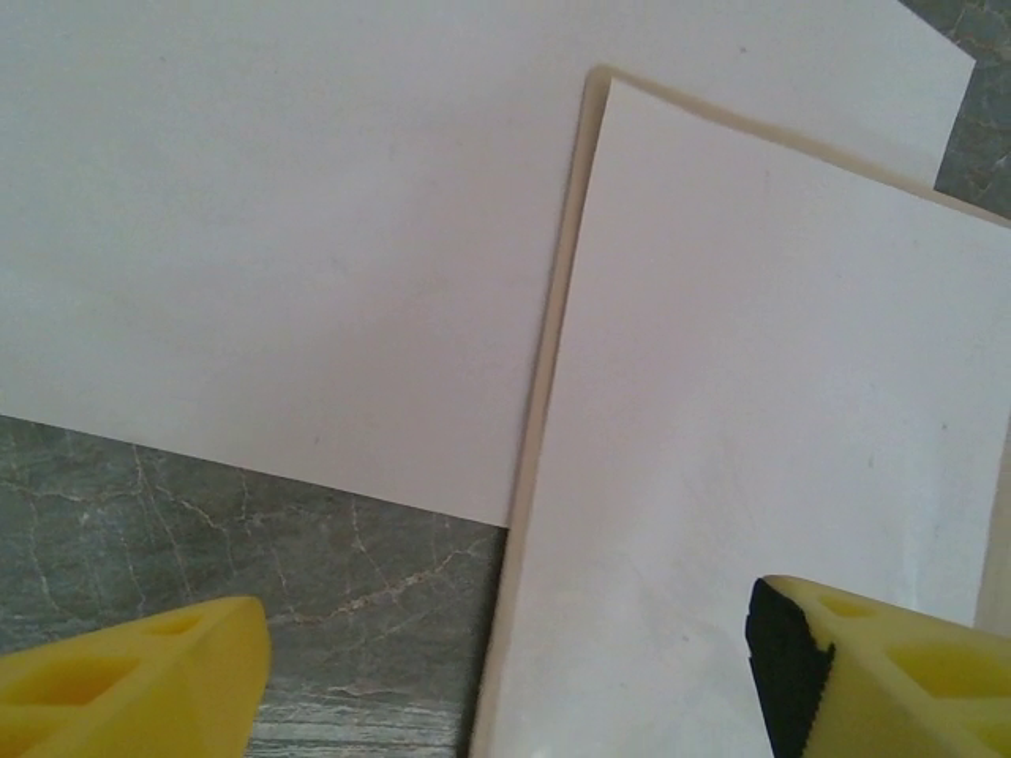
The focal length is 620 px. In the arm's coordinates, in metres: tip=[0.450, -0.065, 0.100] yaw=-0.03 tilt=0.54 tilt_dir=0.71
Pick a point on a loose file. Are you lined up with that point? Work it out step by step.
Loose file: at (285, 237)
Where the gripper would land: (384, 479)
Gap right in the picture ~ -0.023 m
Gap up in the picture ~ 0.065 m
Picture right, in the arm's axes = (cos(yaw), sin(yaw)) = (cos(-0.03), sin(-0.03)) = (1.000, -0.030)
Picture up, in the arm's axes = (-sin(yaw), cos(yaw)) = (0.030, 1.000)
Move = gap right * picture right + gap up * picture up = -0.023 * (1.000, -0.030) + 0.065 * (0.030, 1.000) = (-0.021, 0.066) m
Goal = tip + move = (0.450, -0.065) + (-0.021, 0.066) = (0.429, 0.001) m
Distance to move = sqrt((-0.021)**2 + 0.066**2) = 0.069 m
Lined up (within 0.02 m)? 0.069 >= 0.02, so no
